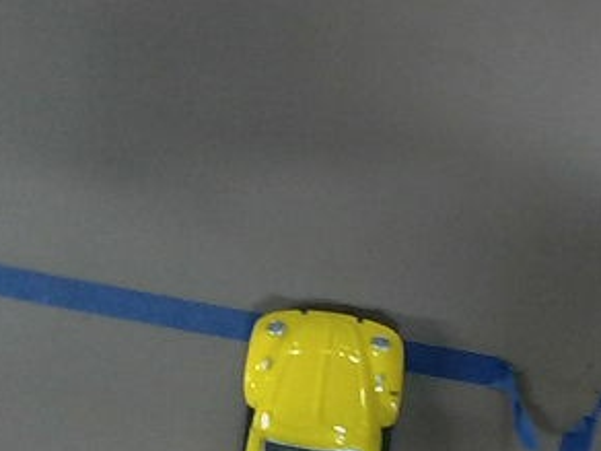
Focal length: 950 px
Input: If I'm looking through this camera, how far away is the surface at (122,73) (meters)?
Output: About 0.301 meters.
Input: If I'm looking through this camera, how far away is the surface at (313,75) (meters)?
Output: About 0.295 meters.
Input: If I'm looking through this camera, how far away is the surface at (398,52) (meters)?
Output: About 0.291 meters.
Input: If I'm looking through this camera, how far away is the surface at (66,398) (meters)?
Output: About 0.316 meters.
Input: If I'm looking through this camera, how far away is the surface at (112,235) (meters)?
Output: About 0.308 meters.
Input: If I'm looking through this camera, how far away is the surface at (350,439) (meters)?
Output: About 0.278 meters.
